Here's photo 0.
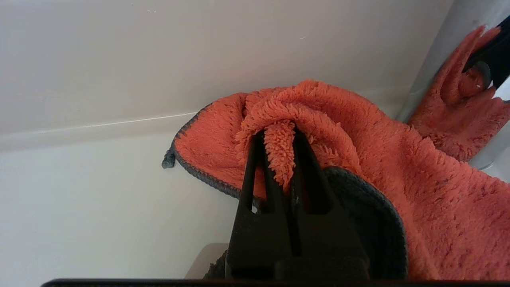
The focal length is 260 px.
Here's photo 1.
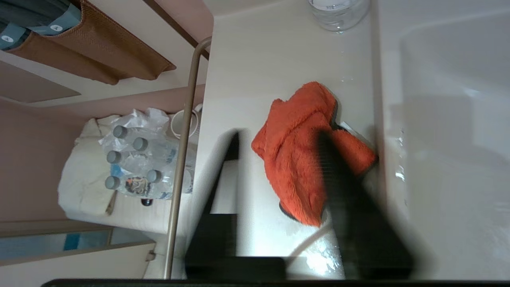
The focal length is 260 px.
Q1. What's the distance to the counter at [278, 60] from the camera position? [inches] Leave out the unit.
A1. 13.2

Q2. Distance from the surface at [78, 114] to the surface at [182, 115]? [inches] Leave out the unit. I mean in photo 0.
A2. 3.5

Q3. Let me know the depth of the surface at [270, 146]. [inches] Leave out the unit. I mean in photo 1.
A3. 9.8

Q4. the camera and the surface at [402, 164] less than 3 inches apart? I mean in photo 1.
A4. No

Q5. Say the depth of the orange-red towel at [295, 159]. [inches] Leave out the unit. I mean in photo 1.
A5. 9.5

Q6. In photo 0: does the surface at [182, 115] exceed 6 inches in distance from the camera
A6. Yes

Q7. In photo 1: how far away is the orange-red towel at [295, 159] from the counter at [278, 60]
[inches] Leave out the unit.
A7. 6.2

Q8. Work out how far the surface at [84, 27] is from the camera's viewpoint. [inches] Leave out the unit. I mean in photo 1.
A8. 16.0

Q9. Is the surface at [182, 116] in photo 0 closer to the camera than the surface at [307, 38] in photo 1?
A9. Yes

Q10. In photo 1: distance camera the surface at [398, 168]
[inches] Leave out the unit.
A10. 8.0

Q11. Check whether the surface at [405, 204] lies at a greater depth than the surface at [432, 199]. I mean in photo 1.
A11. No

